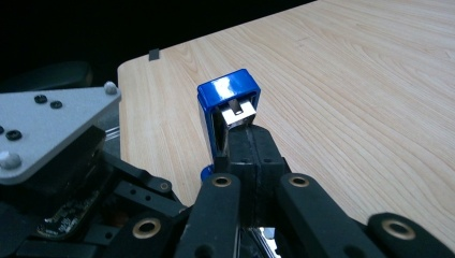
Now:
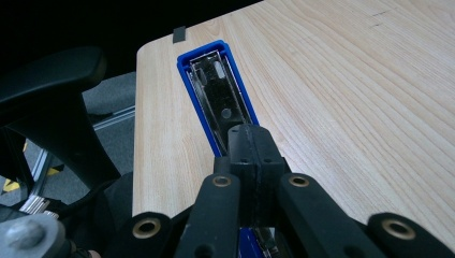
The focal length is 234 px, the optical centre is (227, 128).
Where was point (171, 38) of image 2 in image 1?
[147, 57]
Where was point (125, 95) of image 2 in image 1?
hidden
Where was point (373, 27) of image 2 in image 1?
[298, 47]
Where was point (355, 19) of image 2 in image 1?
[287, 43]
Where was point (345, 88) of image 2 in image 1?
[277, 85]
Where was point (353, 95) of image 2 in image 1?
[282, 88]
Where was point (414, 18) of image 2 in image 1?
[324, 42]
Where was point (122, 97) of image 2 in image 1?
hidden
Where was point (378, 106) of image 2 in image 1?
[297, 94]
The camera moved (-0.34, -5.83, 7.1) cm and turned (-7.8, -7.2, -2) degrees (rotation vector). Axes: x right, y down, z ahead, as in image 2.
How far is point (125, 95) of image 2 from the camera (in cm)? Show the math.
In image 1: hidden, so can't triangulate
Depth by eye ≈ 149.1 cm
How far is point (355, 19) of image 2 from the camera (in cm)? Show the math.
In image 1: (287, 43)
Lens distortion: small
With the camera's turn undone = (287, 43) rotated by (7.8, 7.2, 2) degrees = (328, 3)
Disparity in x = 328 − 355 = -27 px
Pixels from centre = 328 − 227 = 101 px
Depth = (focal length × move right − pixels from centre × move ahead) / disparity = (234 × (-0.34) − 101 × 7.1) / (-27) = (-79.56 − 717.1) / (-27) = -796.66 / (-27) = 29.5 cm
